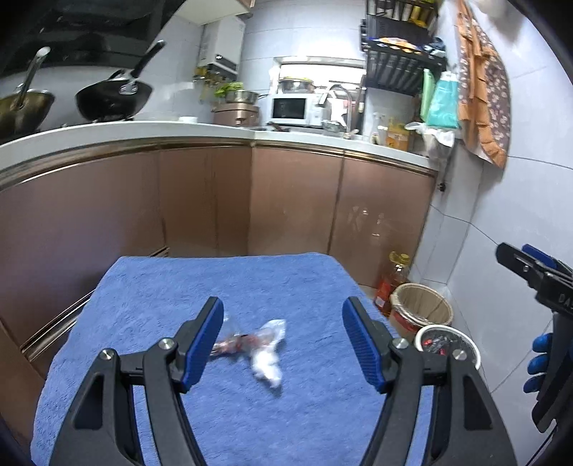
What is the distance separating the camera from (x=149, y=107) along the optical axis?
0.884m

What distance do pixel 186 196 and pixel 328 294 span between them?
0.549 metres

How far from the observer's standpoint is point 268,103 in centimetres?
141.3

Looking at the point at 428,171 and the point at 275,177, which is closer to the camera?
the point at 428,171

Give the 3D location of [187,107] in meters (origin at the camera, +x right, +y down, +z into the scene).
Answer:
(-0.627, -0.880, 1.153)

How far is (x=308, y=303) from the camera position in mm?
409

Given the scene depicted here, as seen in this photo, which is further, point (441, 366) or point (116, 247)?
point (116, 247)

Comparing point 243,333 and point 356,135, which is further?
point 356,135

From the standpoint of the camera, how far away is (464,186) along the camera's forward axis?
629 mm

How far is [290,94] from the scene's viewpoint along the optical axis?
1333 millimetres

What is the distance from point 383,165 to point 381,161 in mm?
21

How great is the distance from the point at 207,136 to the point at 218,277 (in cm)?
51.2

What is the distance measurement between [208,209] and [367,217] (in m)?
0.715

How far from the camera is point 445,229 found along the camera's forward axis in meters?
0.722

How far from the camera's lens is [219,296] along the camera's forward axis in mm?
400

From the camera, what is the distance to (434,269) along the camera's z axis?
796 mm

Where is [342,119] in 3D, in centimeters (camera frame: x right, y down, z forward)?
(41.9, -87.0, 136.2)

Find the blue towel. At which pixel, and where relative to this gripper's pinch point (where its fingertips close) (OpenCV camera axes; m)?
(179,287), offset (-0.211, 0.058, 0.276)
